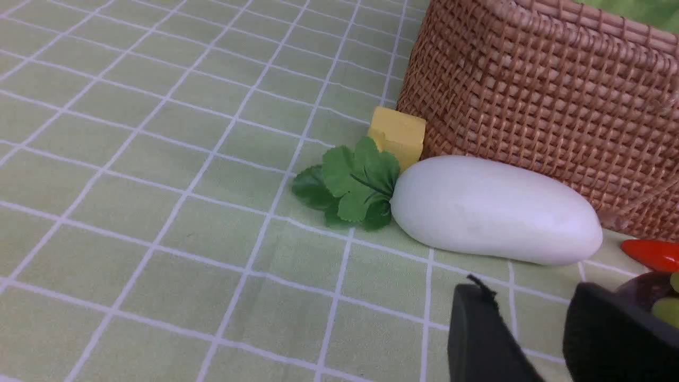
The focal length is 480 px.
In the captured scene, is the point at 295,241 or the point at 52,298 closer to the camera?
the point at 52,298

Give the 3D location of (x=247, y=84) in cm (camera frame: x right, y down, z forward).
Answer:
(-6.8, -8.2, 34.9)

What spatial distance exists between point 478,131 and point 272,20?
0.231 meters

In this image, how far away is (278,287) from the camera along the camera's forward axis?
9.11 inches

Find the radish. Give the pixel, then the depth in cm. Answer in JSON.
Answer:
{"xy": [493, 209], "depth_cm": 24.4}

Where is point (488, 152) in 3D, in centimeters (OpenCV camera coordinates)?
(9.0, -2.7, 29.5)

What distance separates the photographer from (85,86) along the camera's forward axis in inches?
12.09

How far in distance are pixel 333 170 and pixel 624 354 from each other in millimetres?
184

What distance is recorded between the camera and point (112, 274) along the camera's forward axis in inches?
8.57

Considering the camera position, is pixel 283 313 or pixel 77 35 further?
pixel 77 35

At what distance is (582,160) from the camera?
286mm

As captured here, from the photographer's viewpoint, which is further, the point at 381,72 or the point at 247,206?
the point at 381,72

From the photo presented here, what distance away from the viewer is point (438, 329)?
0.770ft

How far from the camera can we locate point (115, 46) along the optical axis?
34.5 centimetres

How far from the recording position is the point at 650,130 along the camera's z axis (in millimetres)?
266

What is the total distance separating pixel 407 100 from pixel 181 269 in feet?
0.652

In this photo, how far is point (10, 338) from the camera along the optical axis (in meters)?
0.188

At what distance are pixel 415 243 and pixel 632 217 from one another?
0.147 metres
